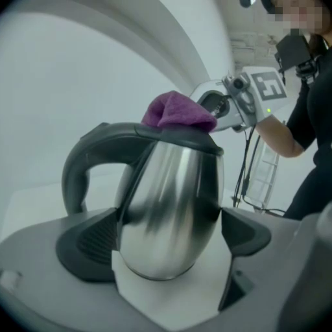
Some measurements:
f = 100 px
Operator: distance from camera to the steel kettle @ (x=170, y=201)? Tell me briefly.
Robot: Looks like 6.6 centimetres.
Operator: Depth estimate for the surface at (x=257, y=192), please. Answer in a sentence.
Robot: It's roughly 121.0 centimetres from the lens.
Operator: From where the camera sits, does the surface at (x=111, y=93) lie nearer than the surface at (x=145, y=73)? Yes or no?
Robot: Yes
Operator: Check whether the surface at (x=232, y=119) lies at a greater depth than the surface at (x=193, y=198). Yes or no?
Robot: Yes
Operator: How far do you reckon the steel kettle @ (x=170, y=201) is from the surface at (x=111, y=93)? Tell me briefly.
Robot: Looks like 40.0 centimetres.
